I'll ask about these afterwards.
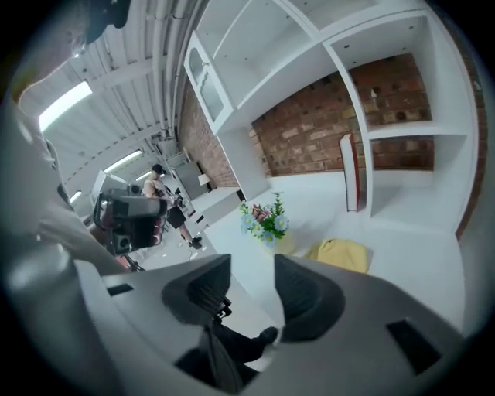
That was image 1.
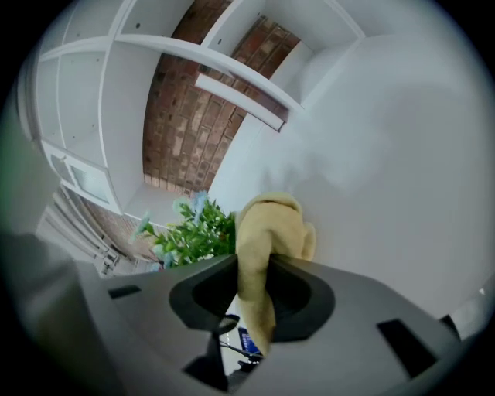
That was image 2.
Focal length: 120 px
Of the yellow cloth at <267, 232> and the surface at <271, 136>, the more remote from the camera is the surface at <271, 136>.
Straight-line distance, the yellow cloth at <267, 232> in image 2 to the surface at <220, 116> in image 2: 57.1 cm.
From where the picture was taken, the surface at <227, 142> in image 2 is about 56.2 cm away.
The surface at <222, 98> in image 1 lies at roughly 44.4 cm from the camera.
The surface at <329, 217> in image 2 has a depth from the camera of 13.8 cm.
